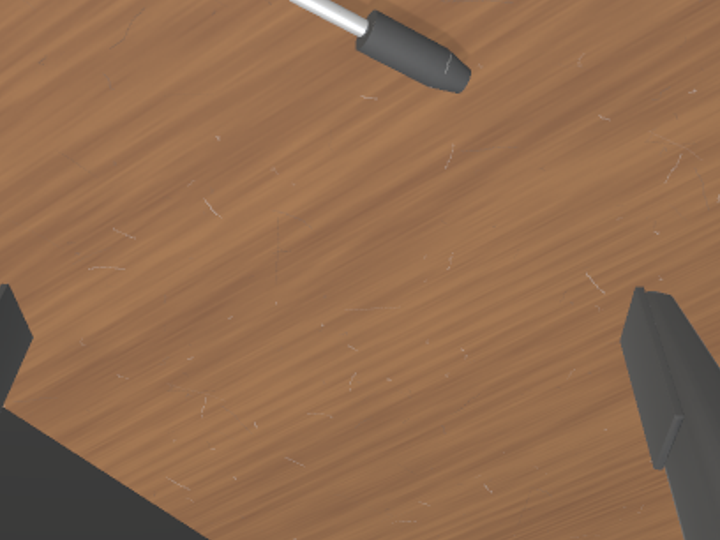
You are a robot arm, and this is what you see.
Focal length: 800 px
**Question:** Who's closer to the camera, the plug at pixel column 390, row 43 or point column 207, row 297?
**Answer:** The plug at pixel column 390, row 43.

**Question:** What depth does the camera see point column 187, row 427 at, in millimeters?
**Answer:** Approximately 263 millimeters.

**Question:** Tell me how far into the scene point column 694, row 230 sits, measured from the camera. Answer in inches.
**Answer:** Approximately 8.7 inches.

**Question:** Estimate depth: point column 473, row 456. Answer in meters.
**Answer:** Approximately 0.284 meters.

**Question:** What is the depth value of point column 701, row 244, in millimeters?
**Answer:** Approximately 226 millimeters.

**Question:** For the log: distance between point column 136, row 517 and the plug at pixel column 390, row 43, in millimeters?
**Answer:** Approximately 1858 millimeters.

